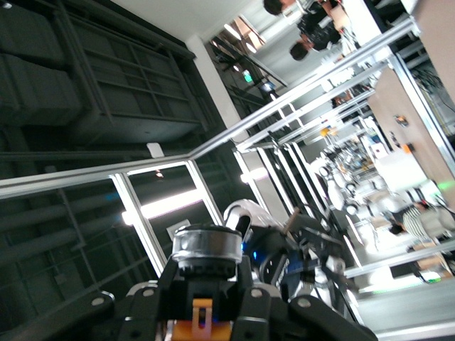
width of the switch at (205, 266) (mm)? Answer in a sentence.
The estimated width of the switch at (205, 266) is 26 millimeters.
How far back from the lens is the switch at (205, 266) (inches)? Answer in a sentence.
The switch at (205, 266) lies at roughly 5.3 inches from the camera.
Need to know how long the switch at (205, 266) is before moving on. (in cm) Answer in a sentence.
In the real world, the longest dimension of the switch at (205, 266) is about 3.7 centimeters.
